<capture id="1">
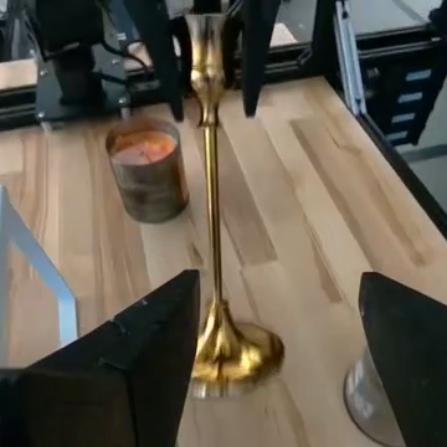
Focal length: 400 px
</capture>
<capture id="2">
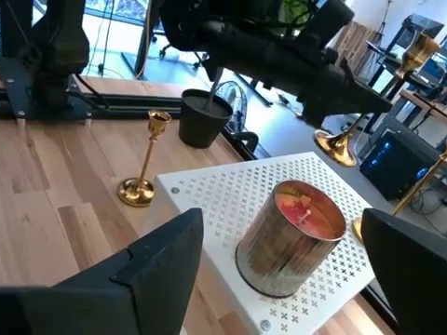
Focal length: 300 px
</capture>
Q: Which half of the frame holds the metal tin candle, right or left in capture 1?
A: left
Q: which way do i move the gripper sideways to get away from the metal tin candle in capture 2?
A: left
